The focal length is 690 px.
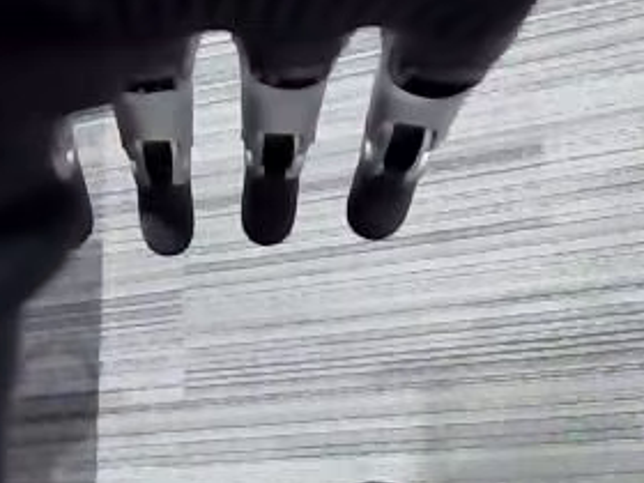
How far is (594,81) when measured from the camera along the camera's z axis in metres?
0.650

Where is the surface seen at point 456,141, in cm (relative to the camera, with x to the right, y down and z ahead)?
(11.9, -8.7, 65.6)

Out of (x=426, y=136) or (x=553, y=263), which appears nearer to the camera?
(x=426, y=136)

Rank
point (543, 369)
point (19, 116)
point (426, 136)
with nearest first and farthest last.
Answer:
point (19, 116), point (426, 136), point (543, 369)

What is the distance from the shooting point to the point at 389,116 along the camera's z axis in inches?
5.49

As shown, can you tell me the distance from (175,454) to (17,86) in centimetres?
59.4

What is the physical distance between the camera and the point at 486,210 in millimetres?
631

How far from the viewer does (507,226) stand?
0.624m

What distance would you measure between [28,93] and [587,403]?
1.907ft

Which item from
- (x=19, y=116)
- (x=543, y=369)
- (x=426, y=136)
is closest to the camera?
(x=19, y=116)

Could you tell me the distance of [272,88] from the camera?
127 millimetres

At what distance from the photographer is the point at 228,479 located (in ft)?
1.911

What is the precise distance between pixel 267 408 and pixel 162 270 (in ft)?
0.577

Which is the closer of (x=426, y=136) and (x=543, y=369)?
(x=426, y=136)

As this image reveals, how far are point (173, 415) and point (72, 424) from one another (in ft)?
0.340

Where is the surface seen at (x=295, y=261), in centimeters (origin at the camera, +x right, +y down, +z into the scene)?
(-2.4, 1.9, 64.7)

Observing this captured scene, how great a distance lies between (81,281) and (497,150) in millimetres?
413

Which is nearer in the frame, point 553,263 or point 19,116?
point 19,116

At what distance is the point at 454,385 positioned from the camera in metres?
0.585

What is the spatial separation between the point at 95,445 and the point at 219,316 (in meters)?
0.170

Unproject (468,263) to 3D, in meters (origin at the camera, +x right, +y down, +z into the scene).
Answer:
(0.125, 0.021, 0.619)

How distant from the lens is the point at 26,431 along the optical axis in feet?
2.057

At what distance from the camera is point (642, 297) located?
58.6cm
